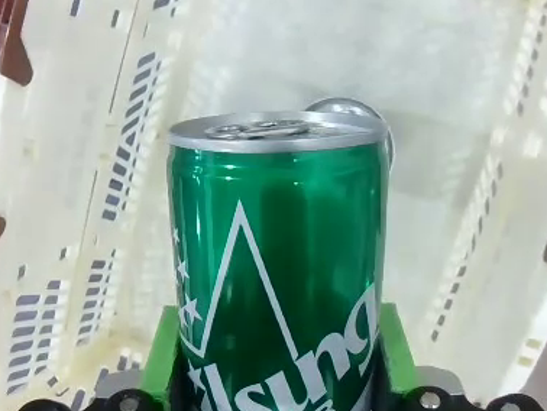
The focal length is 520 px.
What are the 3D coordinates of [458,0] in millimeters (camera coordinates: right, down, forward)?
(131, -141, 333)

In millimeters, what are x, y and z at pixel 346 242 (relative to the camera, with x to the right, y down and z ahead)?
(15, 7, 105)

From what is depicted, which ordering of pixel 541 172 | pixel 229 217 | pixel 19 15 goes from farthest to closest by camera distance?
pixel 541 172 → pixel 19 15 → pixel 229 217

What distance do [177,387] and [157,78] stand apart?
0.279m

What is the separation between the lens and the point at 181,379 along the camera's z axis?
0.387 ft

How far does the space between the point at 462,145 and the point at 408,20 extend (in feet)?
0.308

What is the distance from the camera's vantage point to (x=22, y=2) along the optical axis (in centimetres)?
19.0

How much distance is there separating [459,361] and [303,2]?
258 millimetres

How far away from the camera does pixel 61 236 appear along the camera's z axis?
29.4 cm

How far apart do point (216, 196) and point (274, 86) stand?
28.3cm

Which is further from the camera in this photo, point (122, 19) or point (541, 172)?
point (122, 19)

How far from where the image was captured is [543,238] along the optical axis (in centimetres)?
19.0

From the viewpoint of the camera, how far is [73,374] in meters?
0.357

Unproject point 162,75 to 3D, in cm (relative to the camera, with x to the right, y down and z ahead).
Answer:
(-7.9, -9.3, 36.2)

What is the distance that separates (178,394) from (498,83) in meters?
0.314

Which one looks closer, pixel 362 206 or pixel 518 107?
pixel 362 206

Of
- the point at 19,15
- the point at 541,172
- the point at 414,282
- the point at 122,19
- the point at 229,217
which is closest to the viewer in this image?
the point at 229,217

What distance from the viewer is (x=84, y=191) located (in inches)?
12.00

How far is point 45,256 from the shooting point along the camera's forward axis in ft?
0.933

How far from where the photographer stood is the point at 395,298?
1.245 ft

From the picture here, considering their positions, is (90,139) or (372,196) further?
(90,139)

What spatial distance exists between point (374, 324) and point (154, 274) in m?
0.324

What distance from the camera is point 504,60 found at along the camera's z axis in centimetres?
33.4
